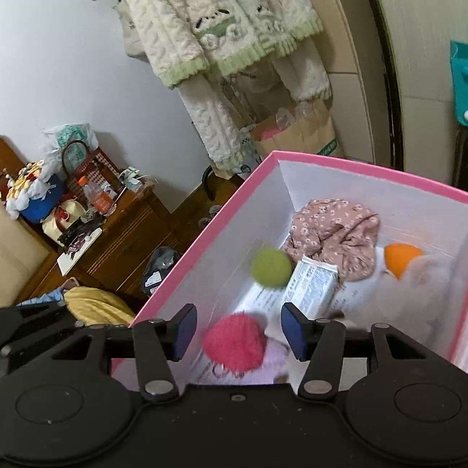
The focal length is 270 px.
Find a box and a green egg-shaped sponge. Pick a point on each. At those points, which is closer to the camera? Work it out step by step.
Box: pixel (429, 215), depth: about 18.3 cm
Green egg-shaped sponge: pixel (271, 265), depth: about 26.3 cm
Compare the depths: 18.3 < 26.3
Closer: box
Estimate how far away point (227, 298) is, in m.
0.276
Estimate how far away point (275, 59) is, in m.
0.787
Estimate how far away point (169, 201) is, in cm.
142.2
